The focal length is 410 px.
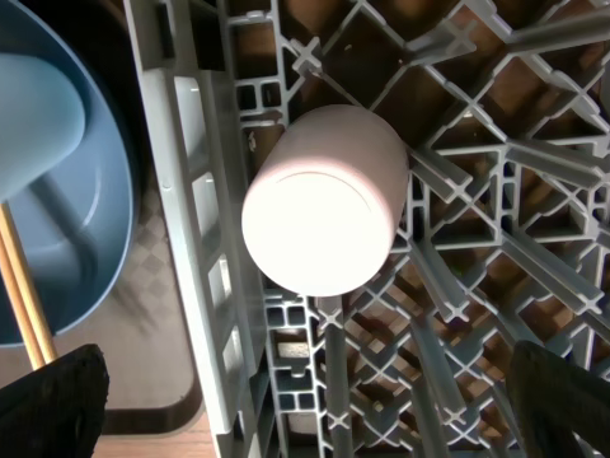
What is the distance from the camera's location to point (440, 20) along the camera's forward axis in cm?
21.3

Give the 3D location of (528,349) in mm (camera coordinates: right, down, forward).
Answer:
(48, 26, 89)

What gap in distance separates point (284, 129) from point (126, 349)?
19.4 centimetres

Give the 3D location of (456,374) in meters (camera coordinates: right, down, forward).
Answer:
(0.094, 0.091, 0.258)

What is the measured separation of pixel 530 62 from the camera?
8.36 inches

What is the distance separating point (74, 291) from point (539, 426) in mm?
262

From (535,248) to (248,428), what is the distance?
17.8cm

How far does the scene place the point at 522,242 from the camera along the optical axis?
225 millimetres

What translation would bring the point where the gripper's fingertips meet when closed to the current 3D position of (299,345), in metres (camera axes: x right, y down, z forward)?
(-0.002, 0.044, 0.184)

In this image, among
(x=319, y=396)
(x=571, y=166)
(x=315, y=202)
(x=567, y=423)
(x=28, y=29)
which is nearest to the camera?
(x=567, y=423)

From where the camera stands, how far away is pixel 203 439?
32.1cm

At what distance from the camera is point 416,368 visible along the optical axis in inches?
11.20

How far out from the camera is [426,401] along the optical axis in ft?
0.865

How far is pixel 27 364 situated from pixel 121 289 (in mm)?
105

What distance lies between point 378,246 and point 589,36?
10.6 cm

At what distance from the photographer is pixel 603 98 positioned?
0.704 ft

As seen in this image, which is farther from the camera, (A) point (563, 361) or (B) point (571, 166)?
(B) point (571, 166)

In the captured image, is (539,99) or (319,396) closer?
(539,99)

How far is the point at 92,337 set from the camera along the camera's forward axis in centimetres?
29.2

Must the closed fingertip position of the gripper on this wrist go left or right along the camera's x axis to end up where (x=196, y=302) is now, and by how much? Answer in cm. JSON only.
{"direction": "left", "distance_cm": 4.2}

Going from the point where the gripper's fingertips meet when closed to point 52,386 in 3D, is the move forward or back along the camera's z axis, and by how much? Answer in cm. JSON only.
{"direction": "back", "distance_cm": 2.1}

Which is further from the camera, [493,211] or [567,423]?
[493,211]

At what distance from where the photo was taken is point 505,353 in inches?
10.64

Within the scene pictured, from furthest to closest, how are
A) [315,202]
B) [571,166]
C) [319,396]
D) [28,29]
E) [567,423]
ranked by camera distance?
1. [319,396]
2. [28,29]
3. [571,166]
4. [315,202]
5. [567,423]

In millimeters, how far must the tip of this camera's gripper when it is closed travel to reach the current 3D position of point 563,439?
55

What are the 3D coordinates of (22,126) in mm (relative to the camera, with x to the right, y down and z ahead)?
(-124, -45, 176)

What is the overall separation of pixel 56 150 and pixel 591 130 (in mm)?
281
